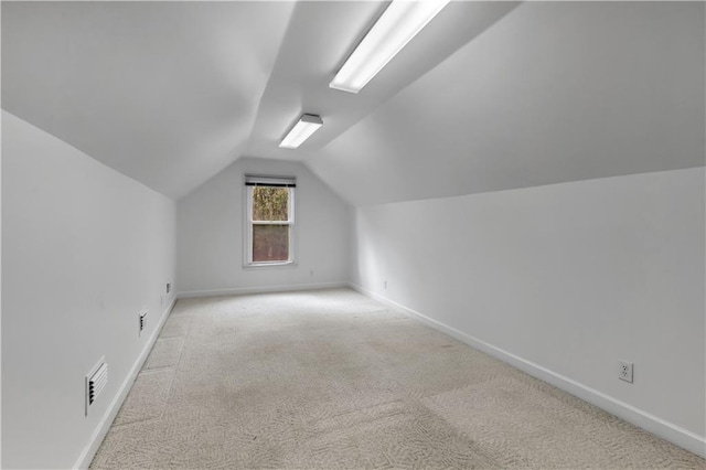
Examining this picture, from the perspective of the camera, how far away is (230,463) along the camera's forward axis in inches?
64.3

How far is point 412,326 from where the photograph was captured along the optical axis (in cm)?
390

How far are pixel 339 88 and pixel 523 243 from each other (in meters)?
1.95

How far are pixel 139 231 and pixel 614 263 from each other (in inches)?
138

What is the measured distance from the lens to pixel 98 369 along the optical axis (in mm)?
1749

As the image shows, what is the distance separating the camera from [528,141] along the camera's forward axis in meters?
2.24

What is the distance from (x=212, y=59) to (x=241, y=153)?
11.5 feet

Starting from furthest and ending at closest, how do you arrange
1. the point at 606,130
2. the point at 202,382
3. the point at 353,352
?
the point at 353,352, the point at 202,382, the point at 606,130

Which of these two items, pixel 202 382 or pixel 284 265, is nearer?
pixel 202 382

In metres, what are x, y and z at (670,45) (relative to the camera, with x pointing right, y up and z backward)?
(1.31, 0.78, -1.33)

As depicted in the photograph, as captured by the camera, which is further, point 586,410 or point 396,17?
point 586,410

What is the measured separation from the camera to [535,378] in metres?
2.56

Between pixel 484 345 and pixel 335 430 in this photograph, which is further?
pixel 484 345

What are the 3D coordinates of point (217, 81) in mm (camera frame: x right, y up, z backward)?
(-769, 875, -1830)

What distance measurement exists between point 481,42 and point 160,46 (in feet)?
5.21

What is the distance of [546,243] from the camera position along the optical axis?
252cm

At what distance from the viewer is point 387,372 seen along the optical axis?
8.77ft

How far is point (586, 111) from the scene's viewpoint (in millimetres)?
1808

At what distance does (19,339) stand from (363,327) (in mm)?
3119

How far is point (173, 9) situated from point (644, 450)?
2999 millimetres

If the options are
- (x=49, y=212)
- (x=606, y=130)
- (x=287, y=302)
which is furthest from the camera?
(x=287, y=302)

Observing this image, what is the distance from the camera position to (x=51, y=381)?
127 cm

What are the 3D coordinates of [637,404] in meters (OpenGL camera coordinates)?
(1.74, -1.04, -1.97)
